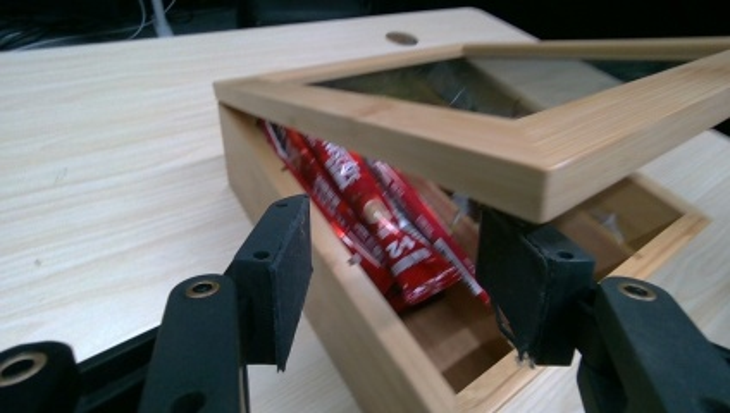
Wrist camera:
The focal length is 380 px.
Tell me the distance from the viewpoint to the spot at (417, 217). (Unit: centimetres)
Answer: roughly 20.5 cm
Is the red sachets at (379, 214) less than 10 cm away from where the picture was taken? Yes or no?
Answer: no
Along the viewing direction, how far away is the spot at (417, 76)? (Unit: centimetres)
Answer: roughly 29.9 cm
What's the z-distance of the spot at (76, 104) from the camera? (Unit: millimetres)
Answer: roughly 339 mm
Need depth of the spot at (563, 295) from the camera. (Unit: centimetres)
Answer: roughly 7.0 cm
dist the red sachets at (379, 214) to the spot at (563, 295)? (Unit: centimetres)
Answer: roughly 12.1 cm
